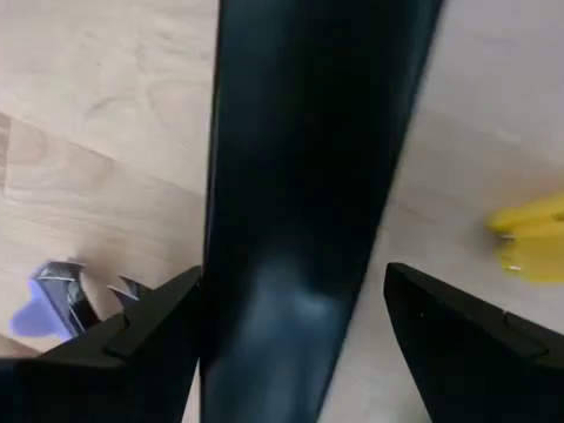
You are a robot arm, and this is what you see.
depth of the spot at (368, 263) Around 4.6in.
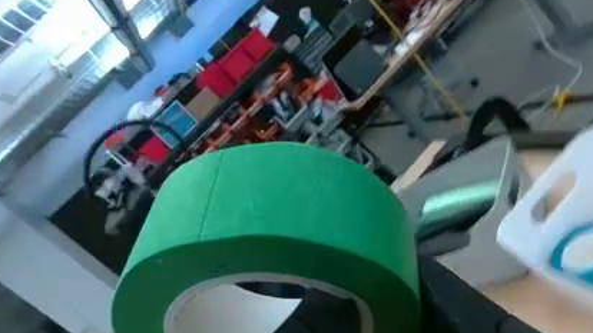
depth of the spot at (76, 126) Around 172.7in.
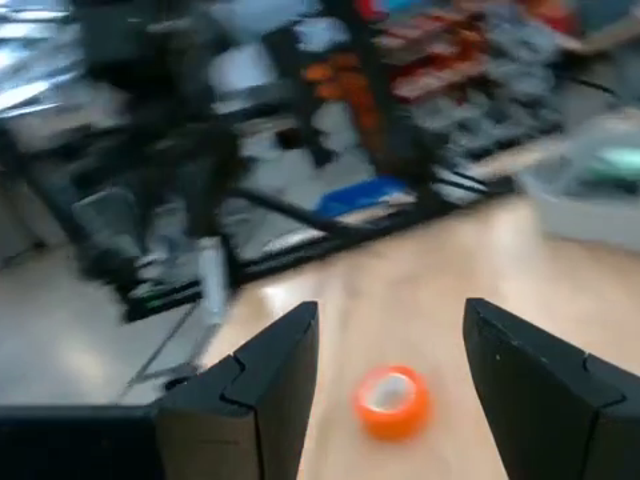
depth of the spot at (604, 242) Around 16.5in.
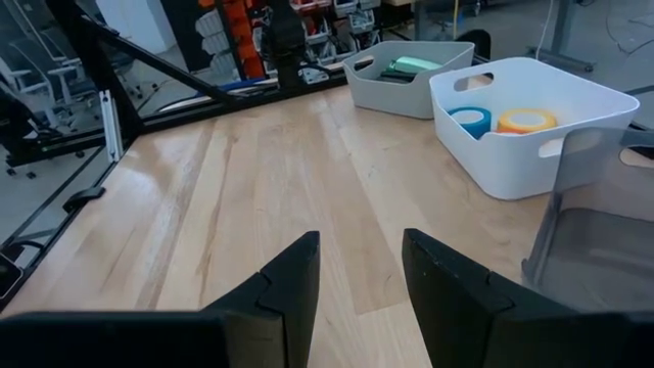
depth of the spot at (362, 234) Around 13.7in.
